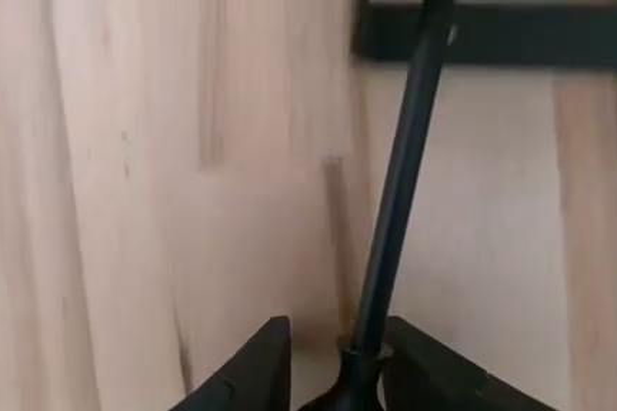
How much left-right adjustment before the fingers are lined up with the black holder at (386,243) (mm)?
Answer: 6 mm to the right
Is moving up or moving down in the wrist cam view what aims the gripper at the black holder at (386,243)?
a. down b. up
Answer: b
